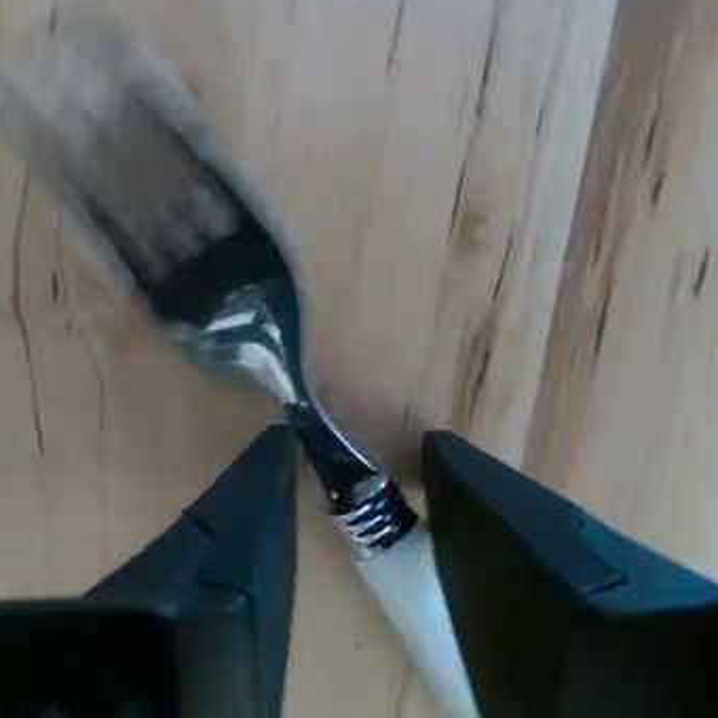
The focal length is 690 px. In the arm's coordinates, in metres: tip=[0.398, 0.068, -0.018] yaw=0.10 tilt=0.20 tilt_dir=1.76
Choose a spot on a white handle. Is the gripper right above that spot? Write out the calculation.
White handle: at (400, 577)
Where the gripper would land: (378, 454)
Gap right in the image ≈ 0.002 m
Gap up in the image ≈ -0.011 m
Image right, in the arm's axes = (cos(yaw), sin(yaw)) = (cos(0.10), sin(0.10)) = (0.995, 0.100)
Image up, in the arm's axes = (-sin(yaw), cos(yaw)) = (-0.100, 0.995)
Move = gap right · image right + gap up · image up = 0.002 · (0.995, 0.100) + (-0.011) · (-0.100, 0.995) = (0.003, -0.011) m
Goal = tip + move = (0.398, 0.068) + (0.003, -0.011) = (0.401, 0.057) m
Length of the move = √(0.003² + (-0.011)²) = 0.011 m
Lined up (within 0.02 m)? 0.011 < 0.02, so yes
